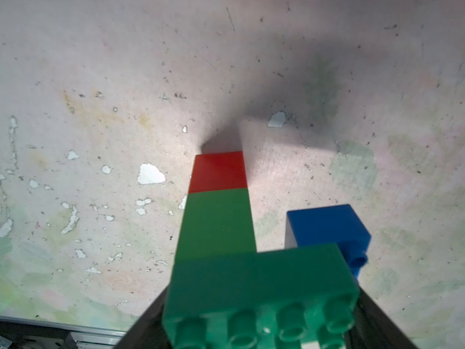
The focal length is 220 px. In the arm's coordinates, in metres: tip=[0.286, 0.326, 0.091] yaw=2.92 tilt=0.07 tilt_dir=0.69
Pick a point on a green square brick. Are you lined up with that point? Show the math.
Green square brick: pixel (277, 299)
Spot straight below the gripper: (261, 178)
Gap right in the picture: about 0.007 m
Gap up in the picture: about 0.028 m (measured in the arm's xy plane; from this camera angle, the point appears below the landing spot)
Picture right, in the arm's axes = (cos(yaw), sin(yaw)) = (cos(2.92), sin(2.92)) = (-0.976, 0.220)
Picture up, in the arm's axes = (-sin(yaw), cos(yaw)) = (-0.220, -0.976)
Move = gap right * picture right + gap up * picture up = 0.007 * (-0.976, 0.220) + 0.028 * (-0.220, -0.976) = (-0.013, -0.026) m
New position = tip + move = (0.286, 0.326) + (-0.013, -0.026) = (0.273, 0.300) m
Length of the move = sqrt((-0.013)^2 + (-0.026)^2) = 0.029 m
Lined up (within 0.02 m)? 0.029 >= 0.02, so no
